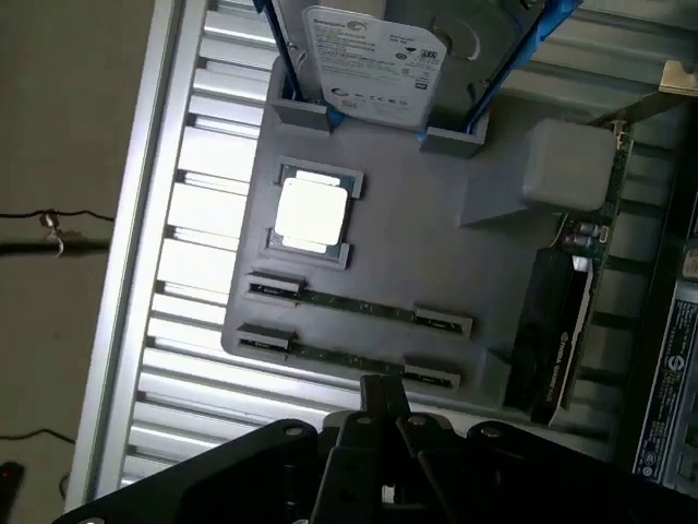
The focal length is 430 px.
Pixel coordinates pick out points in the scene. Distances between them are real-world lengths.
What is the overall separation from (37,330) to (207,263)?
1243mm

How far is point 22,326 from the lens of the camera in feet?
4.056

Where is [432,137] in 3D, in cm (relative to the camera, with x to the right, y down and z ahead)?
(5.0, -7.7, 25.2)

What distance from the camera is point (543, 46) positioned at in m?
0.290

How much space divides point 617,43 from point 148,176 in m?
0.338

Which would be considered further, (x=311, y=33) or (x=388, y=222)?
(x=388, y=222)

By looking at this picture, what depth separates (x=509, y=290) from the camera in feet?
0.936

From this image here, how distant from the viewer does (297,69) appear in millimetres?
228

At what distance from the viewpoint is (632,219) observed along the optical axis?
0.291m

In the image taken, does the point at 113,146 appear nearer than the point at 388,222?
No

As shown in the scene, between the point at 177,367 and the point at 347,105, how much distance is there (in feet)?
0.701

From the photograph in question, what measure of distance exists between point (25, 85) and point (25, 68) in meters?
0.050

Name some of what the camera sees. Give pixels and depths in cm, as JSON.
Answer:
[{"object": "ram", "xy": [345, 358], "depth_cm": 28.9}]

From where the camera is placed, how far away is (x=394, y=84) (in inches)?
8.60

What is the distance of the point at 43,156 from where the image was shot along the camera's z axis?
1208 mm

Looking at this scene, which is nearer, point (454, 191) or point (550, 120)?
point (550, 120)

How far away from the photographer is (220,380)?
305 mm

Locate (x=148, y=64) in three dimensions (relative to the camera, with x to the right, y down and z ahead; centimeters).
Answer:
(-13.9, -14.1, 29.7)
